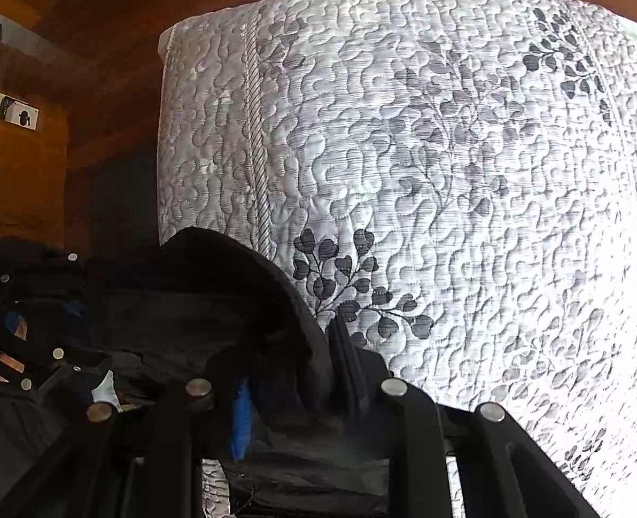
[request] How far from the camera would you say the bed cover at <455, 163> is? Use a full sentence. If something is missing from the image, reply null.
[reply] Looking through the camera, the bed cover at <455, 163> is about 0.305 metres away.
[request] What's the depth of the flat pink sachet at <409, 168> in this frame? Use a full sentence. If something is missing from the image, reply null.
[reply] null
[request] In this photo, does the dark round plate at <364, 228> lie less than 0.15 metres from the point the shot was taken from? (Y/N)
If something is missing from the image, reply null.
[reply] null
